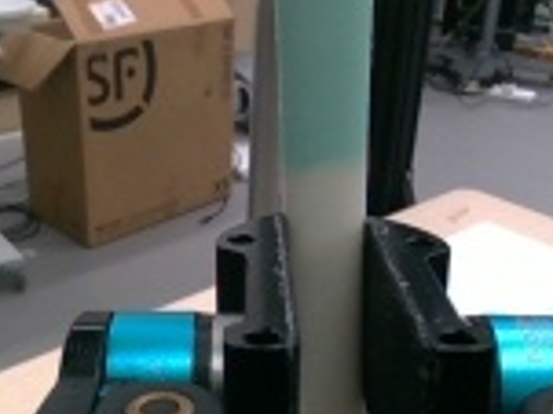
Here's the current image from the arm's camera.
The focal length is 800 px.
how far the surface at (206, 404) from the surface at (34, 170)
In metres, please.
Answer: 2.18 m
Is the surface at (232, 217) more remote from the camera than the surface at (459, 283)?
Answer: yes
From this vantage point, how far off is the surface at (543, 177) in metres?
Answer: 2.83 m
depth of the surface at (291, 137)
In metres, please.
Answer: 0.09 m
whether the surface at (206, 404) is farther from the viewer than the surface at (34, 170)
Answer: no
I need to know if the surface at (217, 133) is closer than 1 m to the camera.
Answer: no
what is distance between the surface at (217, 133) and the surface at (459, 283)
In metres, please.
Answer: 1.69 m
